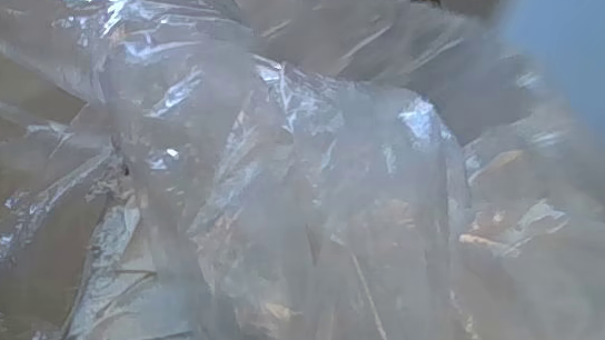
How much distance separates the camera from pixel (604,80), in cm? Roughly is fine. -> I'd say 61 centimeters.
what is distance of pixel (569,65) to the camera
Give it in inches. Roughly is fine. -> 26 inches.
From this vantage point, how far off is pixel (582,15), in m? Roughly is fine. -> The depth is 0.65 meters.
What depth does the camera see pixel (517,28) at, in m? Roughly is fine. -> Roughly 0.77 meters.
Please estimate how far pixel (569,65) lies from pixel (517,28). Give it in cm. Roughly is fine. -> That's roughly 11 centimeters.
